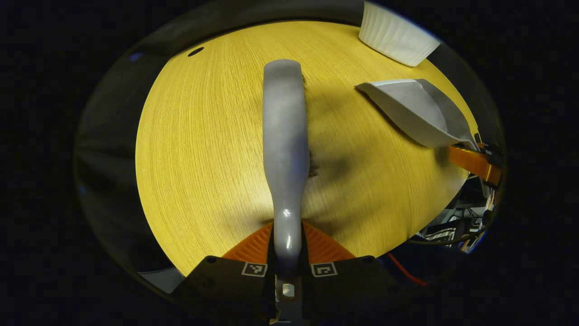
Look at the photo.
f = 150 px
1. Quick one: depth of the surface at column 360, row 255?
126 millimetres
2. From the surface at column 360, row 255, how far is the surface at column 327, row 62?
280 millimetres
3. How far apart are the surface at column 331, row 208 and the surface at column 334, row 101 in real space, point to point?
130 millimetres
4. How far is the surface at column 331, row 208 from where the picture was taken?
133 millimetres
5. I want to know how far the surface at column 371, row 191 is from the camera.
131 millimetres
